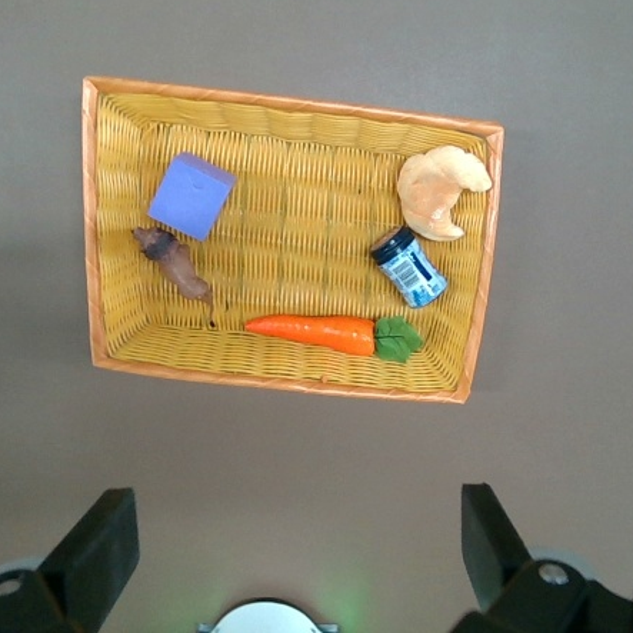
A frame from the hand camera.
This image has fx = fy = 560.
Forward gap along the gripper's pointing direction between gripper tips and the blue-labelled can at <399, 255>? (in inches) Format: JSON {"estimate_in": 15.9}
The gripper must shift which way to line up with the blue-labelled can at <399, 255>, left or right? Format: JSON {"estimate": "right"}
